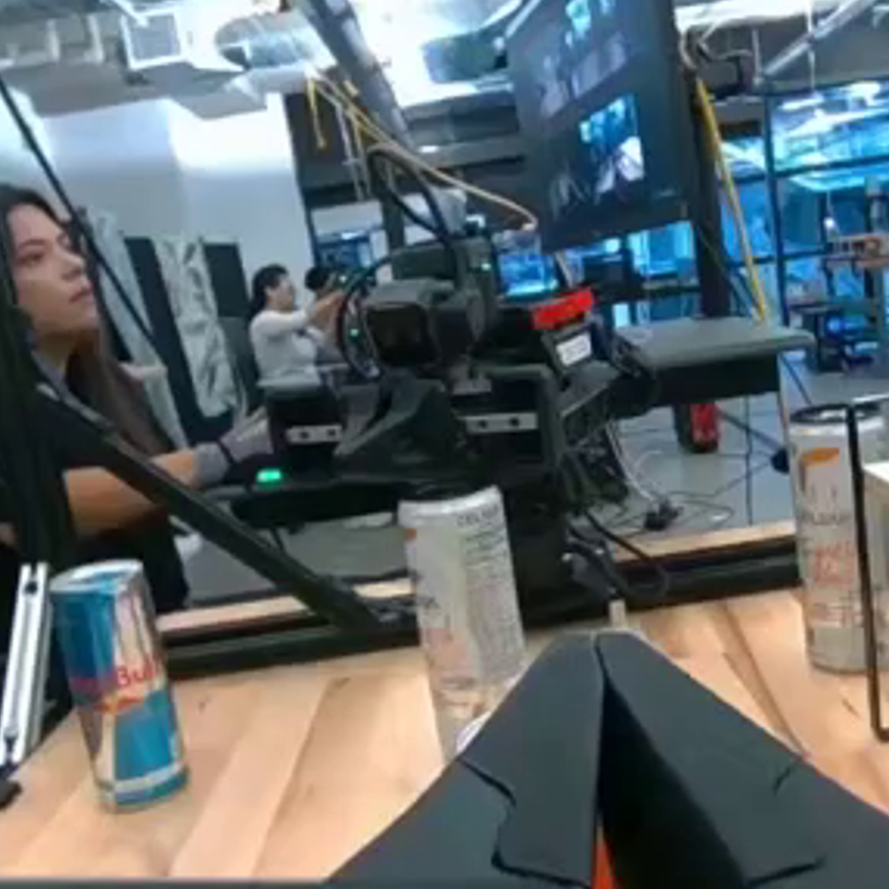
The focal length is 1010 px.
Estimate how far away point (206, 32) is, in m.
4.721
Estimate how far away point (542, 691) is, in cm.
8.8
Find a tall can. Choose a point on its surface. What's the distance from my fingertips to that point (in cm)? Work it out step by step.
Where the fingertips would meet: pixel (605, 668), depth ~ 10.9 cm
Tall can: pixel (104, 613), depth ~ 54.1 cm
Ahead = object depth - fingertip depth = 54.1 - 10.9 = 43.2 cm
Right of the fingertips ~ -22.7 cm
Down from the fingertips ~ 4.4 cm
Distance = sqrt(ahead**2 + right**2 + down**2) = sqrt(43.2**2 + (-22.7)**2 + 4.4**2) = 49.0 cm
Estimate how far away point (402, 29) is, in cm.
474.1
